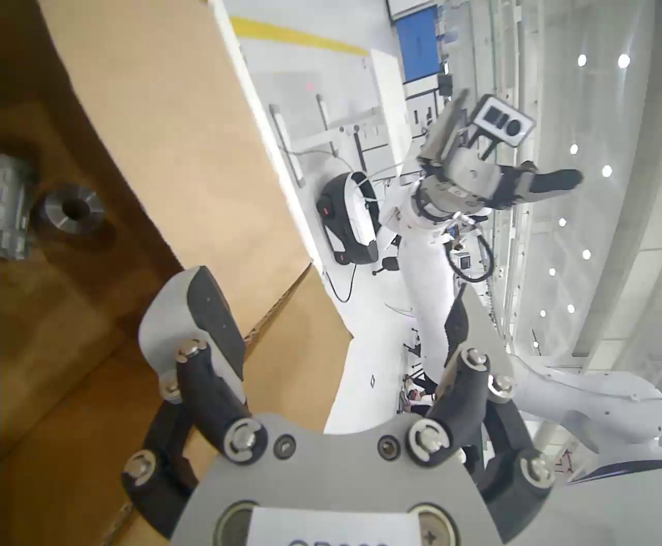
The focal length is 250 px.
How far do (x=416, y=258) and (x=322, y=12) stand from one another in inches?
123.53

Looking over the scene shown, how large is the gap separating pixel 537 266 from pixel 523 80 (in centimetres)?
495.7

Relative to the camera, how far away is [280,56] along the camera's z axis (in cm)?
159.8

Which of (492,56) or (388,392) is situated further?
(492,56)

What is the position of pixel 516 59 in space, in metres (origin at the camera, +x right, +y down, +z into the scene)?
(4.480, -5.341, 5.638)

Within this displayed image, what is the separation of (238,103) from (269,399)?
235 mm

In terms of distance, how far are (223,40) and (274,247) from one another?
6.30 inches

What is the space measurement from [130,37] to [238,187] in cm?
9.9

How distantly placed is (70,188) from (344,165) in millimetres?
2369

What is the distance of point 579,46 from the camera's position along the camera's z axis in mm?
5024

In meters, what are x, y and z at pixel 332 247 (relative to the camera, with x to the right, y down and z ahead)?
(-0.034, -0.204, 1.996)

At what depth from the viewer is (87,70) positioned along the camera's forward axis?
104 millimetres

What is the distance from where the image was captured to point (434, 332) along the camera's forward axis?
464 millimetres

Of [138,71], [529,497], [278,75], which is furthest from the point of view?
[278,75]

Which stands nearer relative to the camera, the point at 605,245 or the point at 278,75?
the point at 278,75

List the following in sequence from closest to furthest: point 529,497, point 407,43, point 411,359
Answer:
point 529,497 < point 411,359 < point 407,43

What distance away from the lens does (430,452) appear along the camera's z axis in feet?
0.198

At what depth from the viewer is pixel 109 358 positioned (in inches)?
8.59

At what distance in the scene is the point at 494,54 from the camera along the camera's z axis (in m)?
5.689

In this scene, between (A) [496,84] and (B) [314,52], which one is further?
(A) [496,84]

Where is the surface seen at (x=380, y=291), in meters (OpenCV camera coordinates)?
(0.571, 0.251, 3.233)

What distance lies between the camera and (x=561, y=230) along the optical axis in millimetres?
6582

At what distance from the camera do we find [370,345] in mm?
2826
